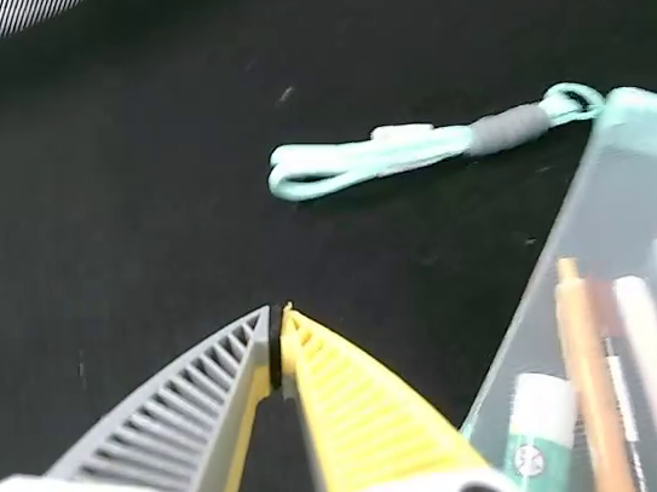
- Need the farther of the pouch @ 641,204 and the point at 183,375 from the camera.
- I think the pouch @ 641,204.
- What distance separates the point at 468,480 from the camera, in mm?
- Approximately 79mm.
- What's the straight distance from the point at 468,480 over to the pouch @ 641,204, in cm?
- Approximately 18.7cm.
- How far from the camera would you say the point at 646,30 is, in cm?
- Estimated at 27.0cm.
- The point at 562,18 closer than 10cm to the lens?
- nope
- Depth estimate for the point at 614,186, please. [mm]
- I'd estimate 232mm.
